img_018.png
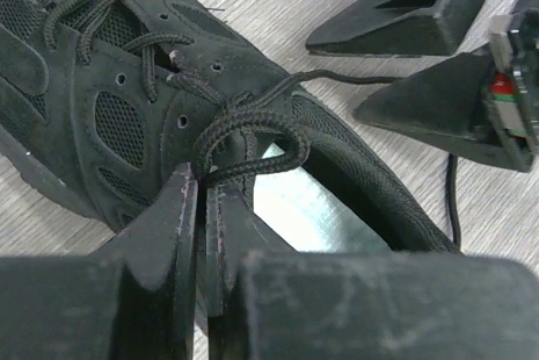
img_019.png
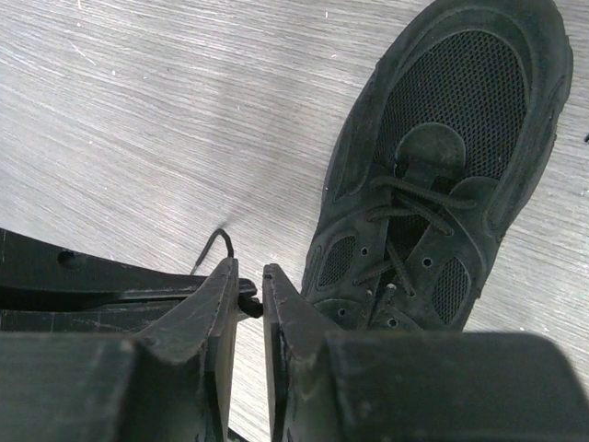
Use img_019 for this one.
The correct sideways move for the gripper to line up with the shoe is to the right.
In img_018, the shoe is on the left.
